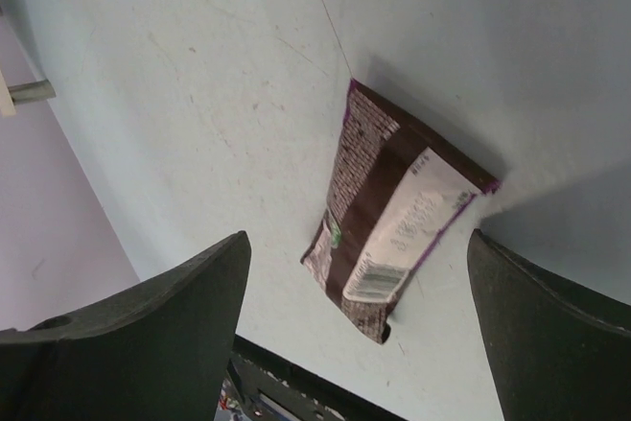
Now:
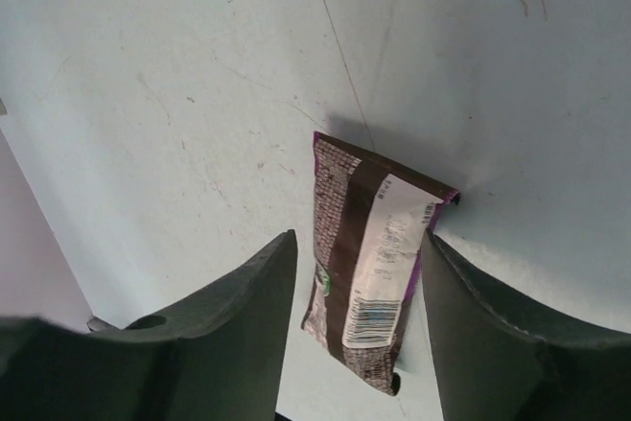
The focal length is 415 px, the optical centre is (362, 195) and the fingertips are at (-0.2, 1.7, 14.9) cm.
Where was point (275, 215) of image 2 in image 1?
[273, 156]
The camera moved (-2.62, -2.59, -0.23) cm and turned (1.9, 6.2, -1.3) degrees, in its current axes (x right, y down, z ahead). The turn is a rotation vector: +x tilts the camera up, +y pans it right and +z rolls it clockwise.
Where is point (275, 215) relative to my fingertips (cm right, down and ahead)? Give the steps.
Same point in image 1: (273, 156)
Lens distortion: small
Without the rotation = (273, 156) rotated by (-1.9, -6.2, 1.3) degrees = (226, 166)
Disparity in x = 226 - 275 = -49 px
Pixels from centre = 226 - 362 = -136 px
Depth = (focal length * move right - pixels from centre * move ahead) / disparity = (415 * (-2.62) - (-136) * (-0.23)) / (-49) = (-1087.3 - 31.28) / (-49) = -1118.58 / (-49) = 22.8 cm
Right of the camera = (x - centre x) * depth / focal length = (275 - 362) * 22.8 / 415 = -4.8 cm
Down from the camera = (y - centre y) * depth / focal length = (215 - 195) * 22.8 / 415 = 1.1 cm
Offset = (right, down, depth) - fingertips = (-4.8, 1.1, 22.8) - (-0.2, 1.7, 14.9) = (-4.6, -0.6, 7.9) cm
Between the fingers? no
